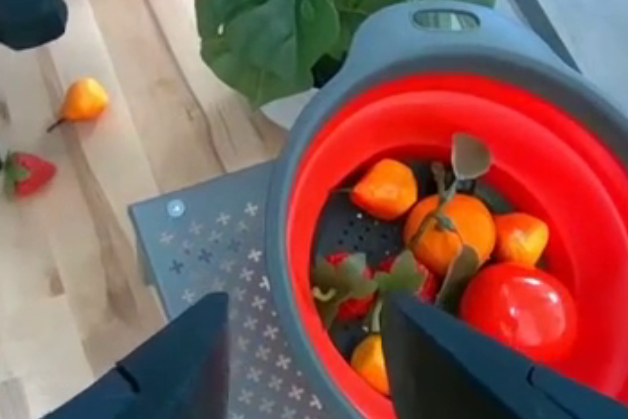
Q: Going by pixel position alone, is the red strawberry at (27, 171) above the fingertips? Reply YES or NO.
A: YES.
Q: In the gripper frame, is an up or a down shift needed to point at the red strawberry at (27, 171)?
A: For pointing at the red strawberry at (27, 171), the required vertical shift in the gripper's own frame is down.
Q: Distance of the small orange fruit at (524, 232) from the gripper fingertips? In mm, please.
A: The separation between the fingertips and the small orange fruit at (524, 232) measures 231 mm.
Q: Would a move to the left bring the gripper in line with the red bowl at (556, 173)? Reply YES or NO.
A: NO.
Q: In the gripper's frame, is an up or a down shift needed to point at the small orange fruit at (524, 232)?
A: For pointing at the small orange fruit at (524, 232), the required vertical shift in the gripper frame is down.
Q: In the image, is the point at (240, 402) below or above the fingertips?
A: In the image, the point at (240, 402) is below the fingertips.
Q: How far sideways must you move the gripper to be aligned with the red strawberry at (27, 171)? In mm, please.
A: I need to move sideways to line up with the red strawberry at (27, 171), and the move is 183 mm to the left.
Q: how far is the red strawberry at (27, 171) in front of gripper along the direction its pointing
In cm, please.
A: The red strawberry at (27, 171) lies ahead of the gripper tips, along the gripper axis, by 31.7 cm.
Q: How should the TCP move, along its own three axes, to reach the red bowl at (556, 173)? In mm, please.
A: The hand-frame displacement from the fingertips to the red bowl at (556, 173) is 140 mm to the right, 26 mm down and 195 mm forward.
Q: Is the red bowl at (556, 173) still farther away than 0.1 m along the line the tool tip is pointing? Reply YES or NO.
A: YES.
